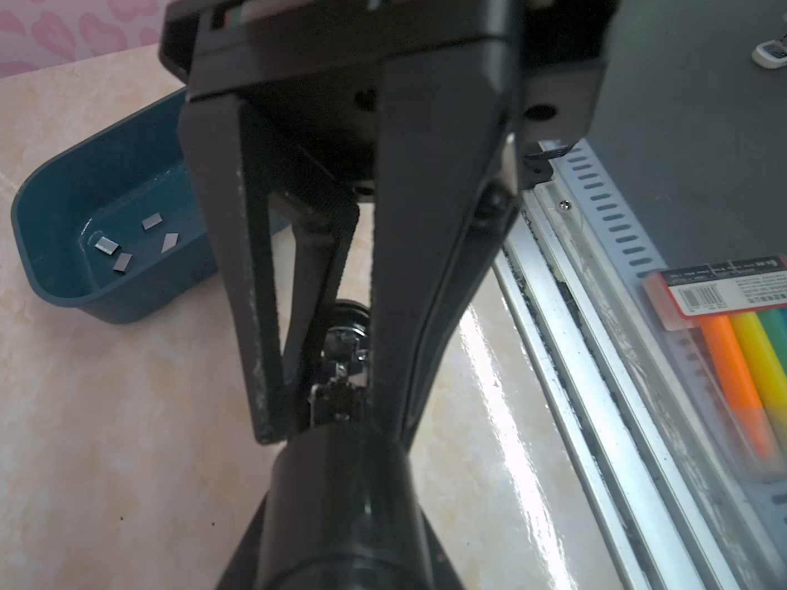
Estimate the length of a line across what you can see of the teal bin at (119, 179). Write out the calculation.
Physical size ≈ 16.7 cm
Opposite edges: (82, 142), (167, 302)
Apparent size = √((167 − 82)² + (302 − 142)²) = 181 px
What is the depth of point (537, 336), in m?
0.294
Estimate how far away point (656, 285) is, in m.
0.283
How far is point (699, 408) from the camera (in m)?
0.256
